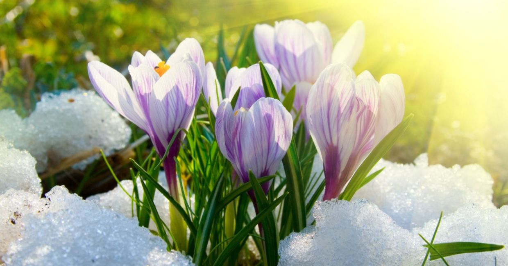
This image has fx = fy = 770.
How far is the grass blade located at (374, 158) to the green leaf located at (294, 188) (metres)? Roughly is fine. Measured in 3D, the distance from the grass blade located at (374, 158) to the green leaf located at (294, 188) is 0.03 m.
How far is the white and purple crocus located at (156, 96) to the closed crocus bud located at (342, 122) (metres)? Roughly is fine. Measured in 3D, the distance from the white and purple crocus located at (156, 96) to the closed crocus bud located at (342, 122) is 0.07 m.
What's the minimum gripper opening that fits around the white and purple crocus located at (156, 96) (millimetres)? The white and purple crocus located at (156, 96) has a width of 37 mm.
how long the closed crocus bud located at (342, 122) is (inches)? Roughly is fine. In the real world, the longest dimension of the closed crocus bud located at (342, 122) is about 2 in.
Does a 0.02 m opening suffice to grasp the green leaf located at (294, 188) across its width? Yes
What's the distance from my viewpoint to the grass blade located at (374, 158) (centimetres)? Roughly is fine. Measured from the camera, the grass blade located at (374, 158) is 31 cm away.
